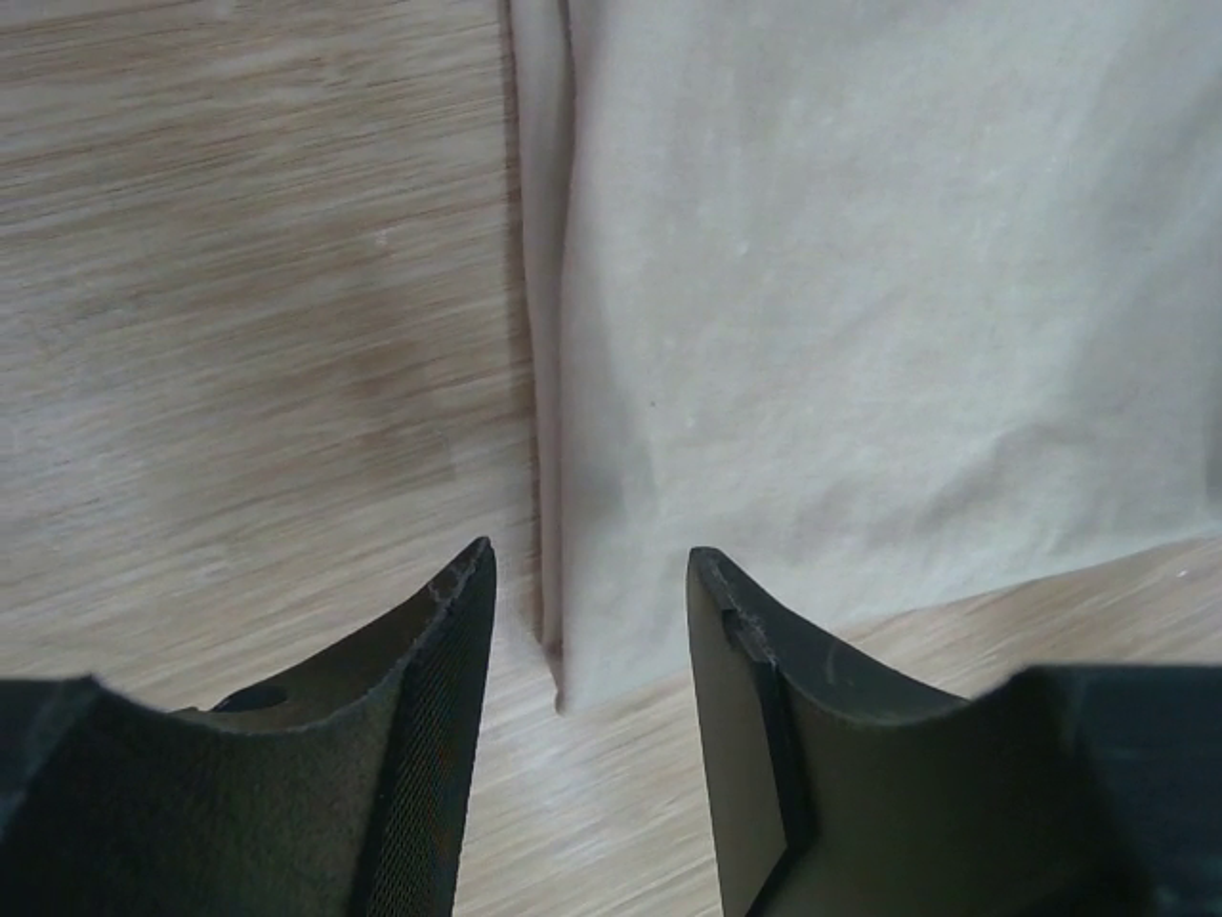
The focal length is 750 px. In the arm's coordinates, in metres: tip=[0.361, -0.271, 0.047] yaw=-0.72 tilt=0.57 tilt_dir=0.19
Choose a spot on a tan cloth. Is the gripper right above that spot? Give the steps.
Tan cloth: at (875, 258)
Spot straight below the gripper: (547, 487)
Offset right in the picture ≈ 0.084 m
Offset up in the picture ≈ 0.048 m
Picture right, in the arm's axes = (cos(yaw), sin(yaw)) = (cos(-0.72), sin(-0.72)) = (0.752, -0.659)
Picture up, in the arm's axes = (-sin(yaw), cos(yaw)) = (0.659, 0.752)
Move = offset right × picture right + offset up × picture up = 0.084 × (0.752, -0.659) + 0.048 × (0.659, 0.752) = (0.095, -0.019) m
New position = tip + move = (0.361, -0.271) + (0.095, -0.019) = (0.456, -0.290) m
Distance to move = √(0.095² + (-0.019)²) = 0.097 m
Lined up (within 0.02 m)? 0.097 ≥ 0.02, so no
